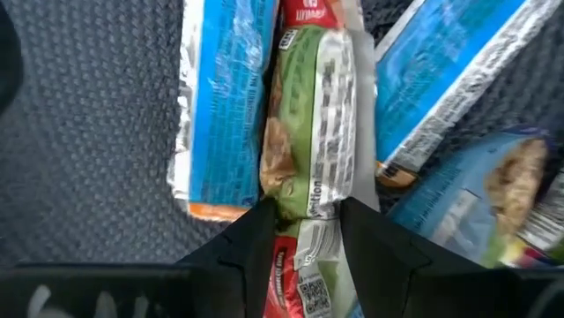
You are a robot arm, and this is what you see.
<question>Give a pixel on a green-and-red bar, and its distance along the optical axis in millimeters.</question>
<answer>x=304, y=231, 97 millimetres</answer>
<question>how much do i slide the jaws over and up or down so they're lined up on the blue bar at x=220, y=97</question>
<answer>Correction is 31 millimetres left and 43 millimetres up.</answer>
